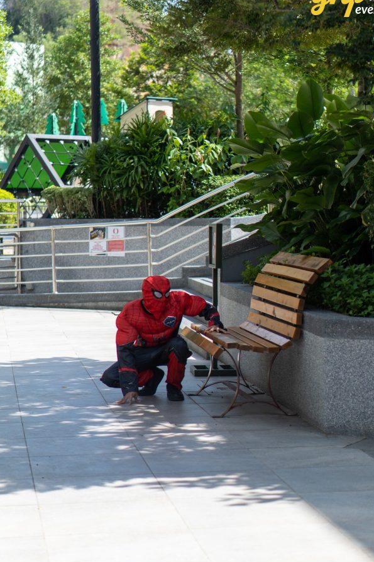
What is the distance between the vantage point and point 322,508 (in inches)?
180

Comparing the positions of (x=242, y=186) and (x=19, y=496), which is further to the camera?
(x=242, y=186)

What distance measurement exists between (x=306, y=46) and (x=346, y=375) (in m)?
5.29

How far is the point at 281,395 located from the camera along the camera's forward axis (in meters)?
7.15

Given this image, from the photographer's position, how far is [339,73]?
920cm

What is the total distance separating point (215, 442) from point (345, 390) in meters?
1.06

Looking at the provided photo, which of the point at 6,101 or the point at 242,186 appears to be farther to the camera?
the point at 6,101

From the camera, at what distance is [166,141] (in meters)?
15.4

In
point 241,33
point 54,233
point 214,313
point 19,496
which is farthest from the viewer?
point 54,233

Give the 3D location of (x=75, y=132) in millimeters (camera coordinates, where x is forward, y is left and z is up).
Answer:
(29289, 4039, 5385)

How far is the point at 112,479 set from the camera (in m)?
5.09

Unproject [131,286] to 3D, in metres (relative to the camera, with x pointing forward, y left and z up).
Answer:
(14.39, 0.99, -0.10)

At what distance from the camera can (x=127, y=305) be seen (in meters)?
7.19

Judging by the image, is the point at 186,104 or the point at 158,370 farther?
the point at 186,104

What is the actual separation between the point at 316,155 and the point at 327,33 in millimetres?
2891

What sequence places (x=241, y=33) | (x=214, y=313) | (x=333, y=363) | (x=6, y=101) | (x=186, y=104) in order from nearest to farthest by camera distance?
1. (x=333, y=363)
2. (x=214, y=313)
3. (x=241, y=33)
4. (x=186, y=104)
5. (x=6, y=101)

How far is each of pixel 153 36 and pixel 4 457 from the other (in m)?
9.99

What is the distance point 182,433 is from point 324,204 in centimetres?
244

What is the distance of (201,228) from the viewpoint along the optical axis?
13765 millimetres

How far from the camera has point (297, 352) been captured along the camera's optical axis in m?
6.67

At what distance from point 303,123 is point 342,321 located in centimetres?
248

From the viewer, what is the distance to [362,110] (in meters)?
8.06

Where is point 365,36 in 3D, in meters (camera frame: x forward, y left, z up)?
(7.63, -1.68, 2.30)
